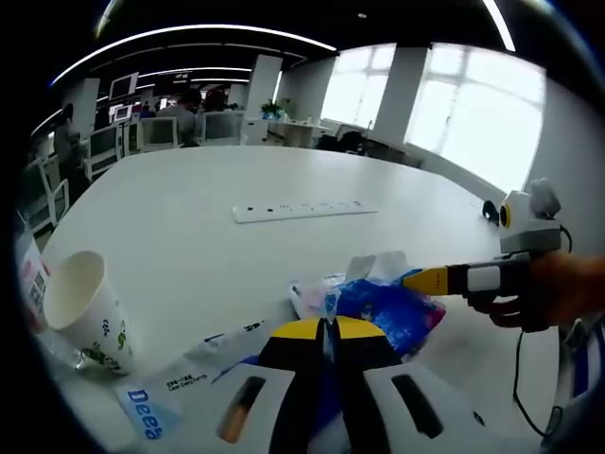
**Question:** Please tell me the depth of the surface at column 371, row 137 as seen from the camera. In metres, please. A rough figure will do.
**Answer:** 2.9

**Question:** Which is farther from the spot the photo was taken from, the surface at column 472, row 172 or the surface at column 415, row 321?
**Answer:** surface at column 472, row 172

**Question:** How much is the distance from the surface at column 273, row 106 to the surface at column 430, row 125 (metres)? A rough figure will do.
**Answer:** 2.5

